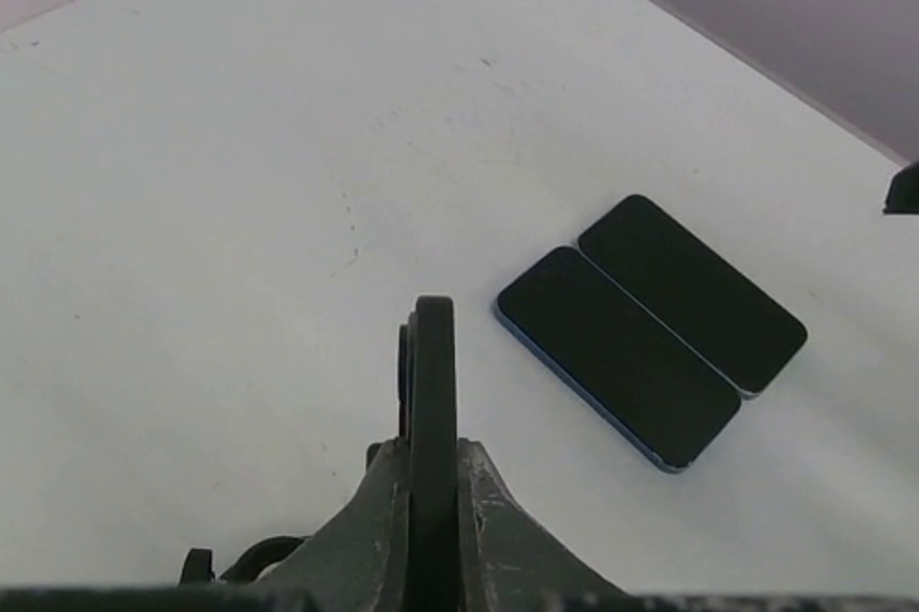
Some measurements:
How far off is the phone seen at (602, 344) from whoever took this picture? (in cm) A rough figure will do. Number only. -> 43
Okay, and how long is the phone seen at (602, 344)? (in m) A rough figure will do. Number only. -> 0.15
